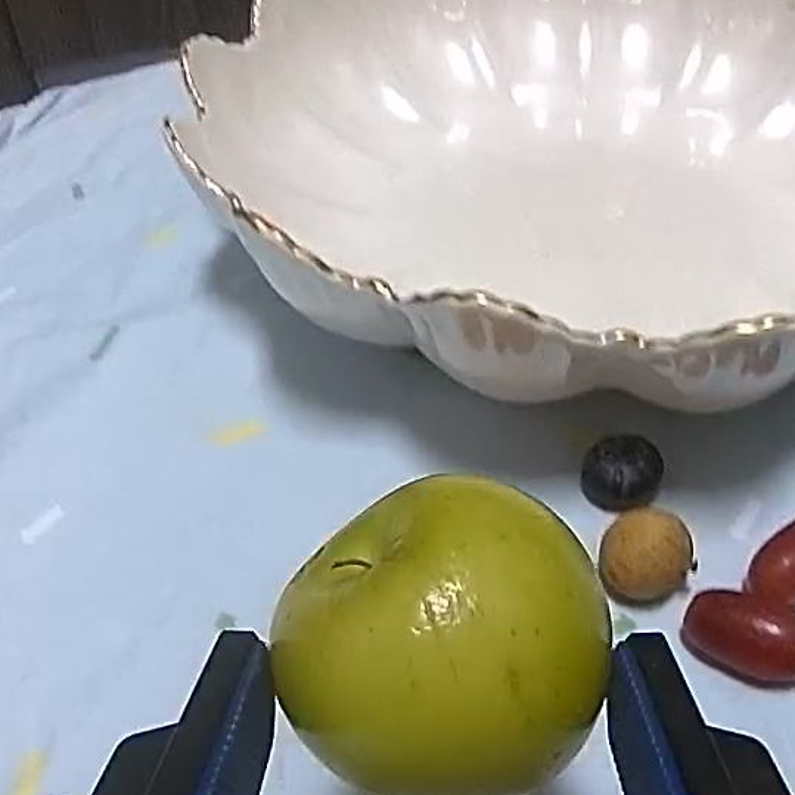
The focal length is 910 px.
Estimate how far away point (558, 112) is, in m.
0.371
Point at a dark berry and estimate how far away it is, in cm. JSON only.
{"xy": [624, 468], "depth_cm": 23.2}
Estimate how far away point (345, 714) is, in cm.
10.7
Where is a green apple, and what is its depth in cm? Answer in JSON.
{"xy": [444, 642], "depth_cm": 10.5}
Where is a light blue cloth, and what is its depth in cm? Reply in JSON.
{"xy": [39, 457], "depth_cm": 25.3}
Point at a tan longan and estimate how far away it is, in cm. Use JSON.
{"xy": [646, 556], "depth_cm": 20.8}
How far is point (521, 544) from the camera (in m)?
0.115
